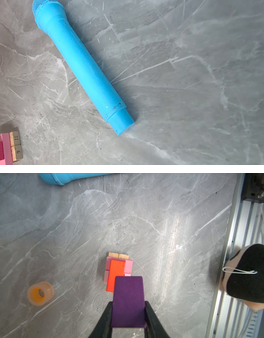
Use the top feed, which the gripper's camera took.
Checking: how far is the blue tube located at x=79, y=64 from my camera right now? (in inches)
8.1 inches.
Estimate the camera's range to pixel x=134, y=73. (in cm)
21.9 centimeters.
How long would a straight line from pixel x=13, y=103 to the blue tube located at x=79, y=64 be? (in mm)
197 millimeters.
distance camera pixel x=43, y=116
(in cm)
25.4 centimeters.
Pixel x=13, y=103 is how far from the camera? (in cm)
28.5 centimeters.
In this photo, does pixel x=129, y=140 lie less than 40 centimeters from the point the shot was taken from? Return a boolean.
True
